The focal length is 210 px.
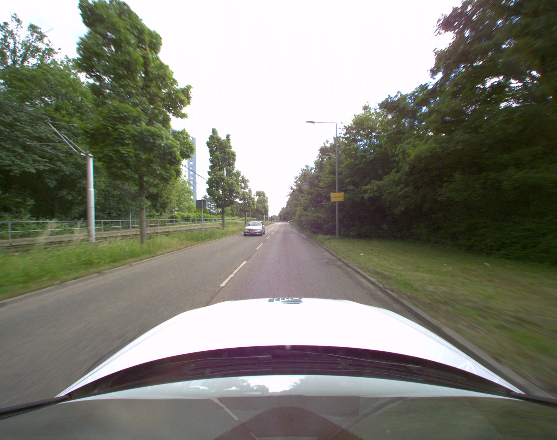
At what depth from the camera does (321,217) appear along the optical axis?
53.2 feet

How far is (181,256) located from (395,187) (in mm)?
10628

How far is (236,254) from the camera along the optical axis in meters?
9.43

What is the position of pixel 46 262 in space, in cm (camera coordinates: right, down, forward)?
(-598, 110, 529)

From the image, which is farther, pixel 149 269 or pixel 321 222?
pixel 321 222

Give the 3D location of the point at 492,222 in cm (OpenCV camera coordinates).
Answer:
(770, 12, 765)

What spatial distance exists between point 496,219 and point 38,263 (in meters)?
14.5

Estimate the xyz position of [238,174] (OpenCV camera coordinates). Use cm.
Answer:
(-485, -480, 2318)

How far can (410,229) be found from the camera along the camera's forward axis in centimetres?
1366

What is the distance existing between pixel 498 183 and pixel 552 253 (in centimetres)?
242

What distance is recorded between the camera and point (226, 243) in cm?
1383

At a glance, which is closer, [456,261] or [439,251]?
[456,261]

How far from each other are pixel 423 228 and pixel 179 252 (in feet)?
41.9

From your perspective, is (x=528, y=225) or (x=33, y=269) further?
(x=528, y=225)

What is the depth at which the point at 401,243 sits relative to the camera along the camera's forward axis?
1139cm

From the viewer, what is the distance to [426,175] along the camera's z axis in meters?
9.51

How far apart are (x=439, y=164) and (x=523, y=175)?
388 cm

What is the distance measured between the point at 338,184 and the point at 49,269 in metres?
15.1

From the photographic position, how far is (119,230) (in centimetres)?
2389

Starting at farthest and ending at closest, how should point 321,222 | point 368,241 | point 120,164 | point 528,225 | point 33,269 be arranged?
point 321,222 > point 368,241 > point 120,164 > point 528,225 > point 33,269

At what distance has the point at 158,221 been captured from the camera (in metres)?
32.4

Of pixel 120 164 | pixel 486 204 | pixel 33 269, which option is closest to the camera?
pixel 33 269

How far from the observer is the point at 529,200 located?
7.18m
